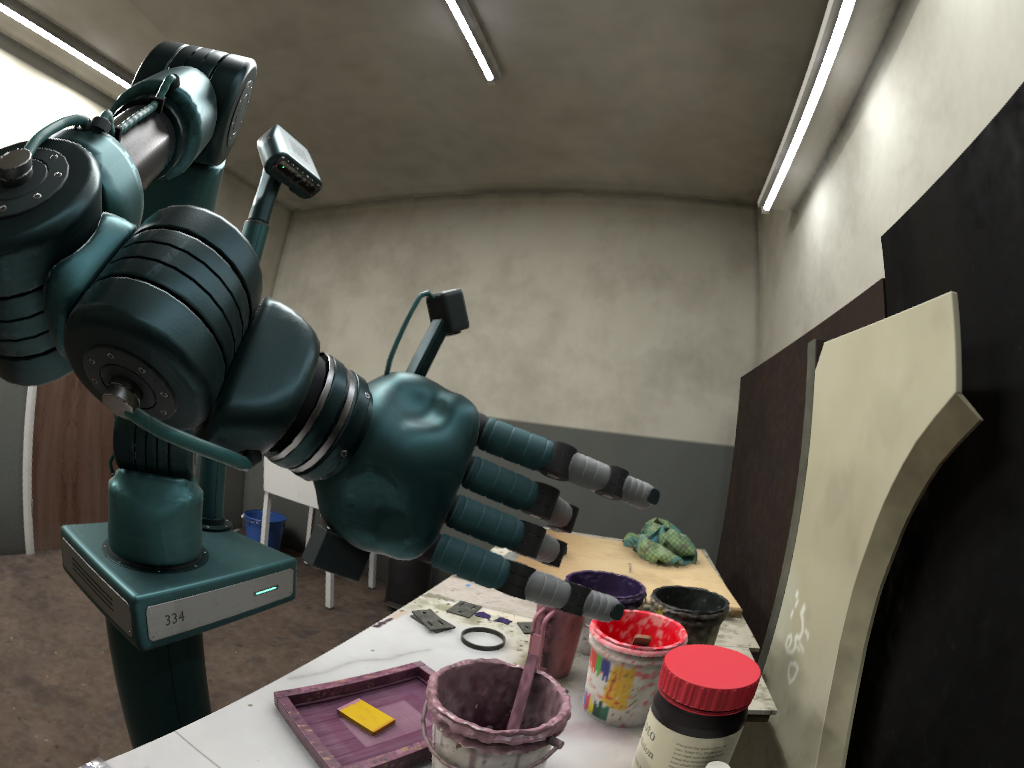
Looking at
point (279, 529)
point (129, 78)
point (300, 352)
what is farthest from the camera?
point (279, 529)

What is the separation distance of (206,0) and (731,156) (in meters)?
2.383

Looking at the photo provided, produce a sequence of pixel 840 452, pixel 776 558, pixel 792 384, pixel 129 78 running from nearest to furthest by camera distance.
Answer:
pixel 840 452, pixel 776 558, pixel 792 384, pixel 129 78

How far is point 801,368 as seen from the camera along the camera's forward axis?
3.678ft

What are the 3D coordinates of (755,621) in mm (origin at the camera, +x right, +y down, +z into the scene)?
(735, 717, 1129)

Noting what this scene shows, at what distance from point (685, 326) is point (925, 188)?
1.669 meters

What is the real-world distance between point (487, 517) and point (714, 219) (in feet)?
8.332

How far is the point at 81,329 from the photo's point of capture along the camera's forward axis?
110 mm

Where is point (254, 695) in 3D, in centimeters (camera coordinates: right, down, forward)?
(-31.0, 37.5, 40.5)

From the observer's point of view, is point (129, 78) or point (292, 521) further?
point (292, 521)

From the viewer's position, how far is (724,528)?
1.867 meters

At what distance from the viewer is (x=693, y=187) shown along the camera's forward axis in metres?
2.212

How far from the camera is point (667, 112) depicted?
5.425 ft

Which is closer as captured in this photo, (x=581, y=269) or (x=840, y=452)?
(x=840, y=452)

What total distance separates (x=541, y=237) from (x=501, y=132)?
0.692m

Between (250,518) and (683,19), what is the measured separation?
325.8 cm

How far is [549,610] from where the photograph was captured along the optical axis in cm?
59.7

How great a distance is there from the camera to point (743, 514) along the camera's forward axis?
61.93 inches

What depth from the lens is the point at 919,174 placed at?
615 millimetres

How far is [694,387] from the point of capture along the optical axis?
2.219m

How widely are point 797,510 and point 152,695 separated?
1286mm

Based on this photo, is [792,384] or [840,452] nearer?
[840,452]

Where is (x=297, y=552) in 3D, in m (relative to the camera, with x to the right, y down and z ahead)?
(-1.447, 1.137, 2.738)
